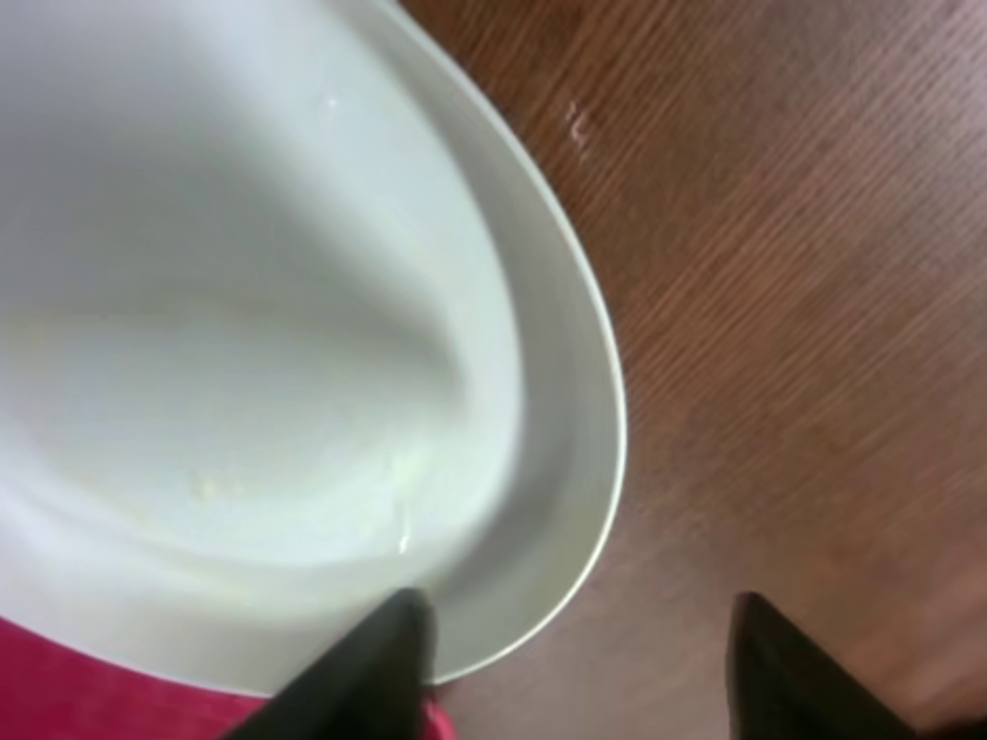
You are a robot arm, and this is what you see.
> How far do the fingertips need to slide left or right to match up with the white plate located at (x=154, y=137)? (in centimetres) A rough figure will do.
8 centimeters left
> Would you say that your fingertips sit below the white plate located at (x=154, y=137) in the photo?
yes
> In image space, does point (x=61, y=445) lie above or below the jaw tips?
above
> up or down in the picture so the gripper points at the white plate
up
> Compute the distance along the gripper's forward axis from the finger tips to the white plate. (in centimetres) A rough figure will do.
7 centimeters
